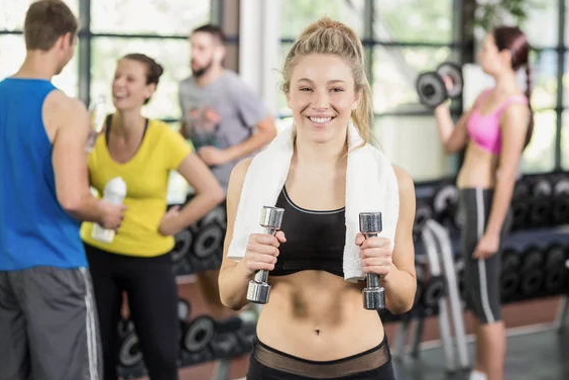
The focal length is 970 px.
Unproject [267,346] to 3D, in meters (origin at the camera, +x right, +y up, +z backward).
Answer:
(-0.03, -0.32, -1.98)

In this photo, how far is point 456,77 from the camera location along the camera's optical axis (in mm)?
4345

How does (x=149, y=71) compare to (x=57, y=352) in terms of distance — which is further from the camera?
(x=149, y=71)

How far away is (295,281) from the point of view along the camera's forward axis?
1965 mm

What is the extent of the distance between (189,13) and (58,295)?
12.9ft

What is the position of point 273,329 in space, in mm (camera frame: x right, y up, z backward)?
(-22, -285, -1980)

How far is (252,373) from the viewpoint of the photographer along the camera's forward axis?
78.5 inches

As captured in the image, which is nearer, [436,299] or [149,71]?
[149,71]

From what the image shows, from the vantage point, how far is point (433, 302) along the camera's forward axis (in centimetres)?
461

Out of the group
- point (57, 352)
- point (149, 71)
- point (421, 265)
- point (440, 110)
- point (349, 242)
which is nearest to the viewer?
point (349, 242)

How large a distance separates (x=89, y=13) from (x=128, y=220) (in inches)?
117

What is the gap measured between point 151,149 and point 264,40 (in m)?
3.33

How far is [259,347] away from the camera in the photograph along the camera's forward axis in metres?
2.00

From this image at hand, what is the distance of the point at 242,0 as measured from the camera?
6.23 metres

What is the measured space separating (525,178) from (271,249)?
12.3ft

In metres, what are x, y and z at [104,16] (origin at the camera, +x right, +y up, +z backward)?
(-1.08, 1.03, -5.79)

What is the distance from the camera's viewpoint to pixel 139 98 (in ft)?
10.0

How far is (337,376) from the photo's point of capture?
1936 millimetres

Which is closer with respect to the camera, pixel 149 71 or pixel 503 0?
pixel 149 71

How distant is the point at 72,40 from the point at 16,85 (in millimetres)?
195

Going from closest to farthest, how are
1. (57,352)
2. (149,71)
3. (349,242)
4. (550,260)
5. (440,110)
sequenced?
(349,242) < (57,352) < (149,71) < (440,110) < (550,260)

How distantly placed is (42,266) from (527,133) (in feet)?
6.41

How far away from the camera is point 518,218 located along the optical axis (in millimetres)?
5229
